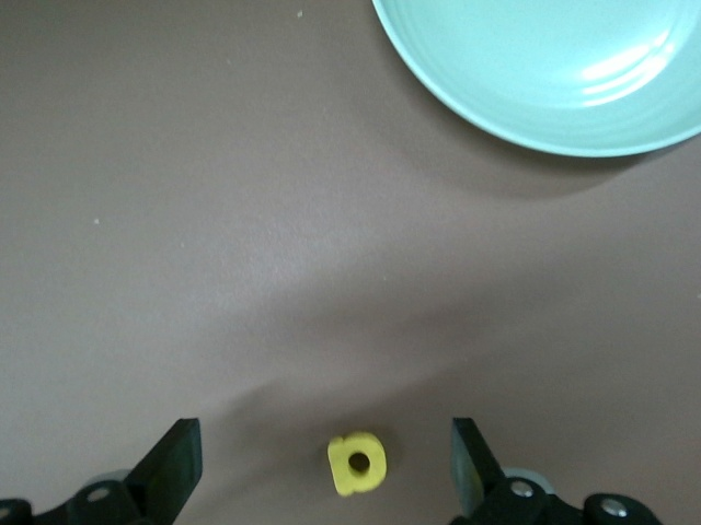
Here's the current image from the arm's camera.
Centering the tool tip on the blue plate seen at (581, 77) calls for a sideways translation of 0.12 meters right.
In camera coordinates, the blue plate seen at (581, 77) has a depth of 0.21 meters.
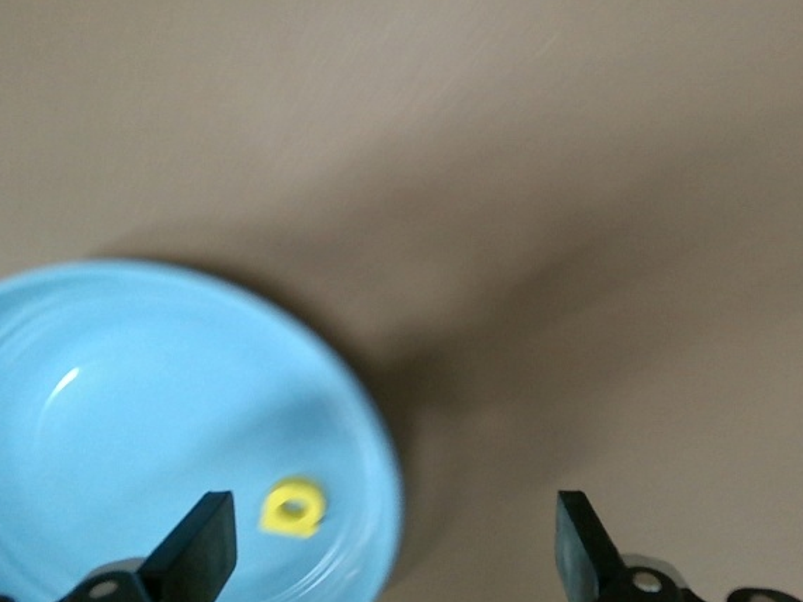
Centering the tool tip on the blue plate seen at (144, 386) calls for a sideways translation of 0.11 meters left.
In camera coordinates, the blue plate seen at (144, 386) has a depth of 0.22 meters.
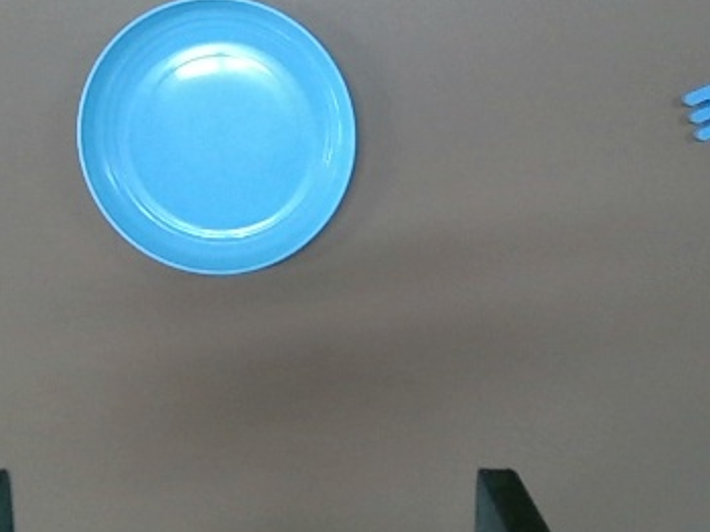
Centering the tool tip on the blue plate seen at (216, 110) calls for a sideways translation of 0.05 meters left.
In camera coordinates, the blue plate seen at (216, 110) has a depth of 0.57 meters.
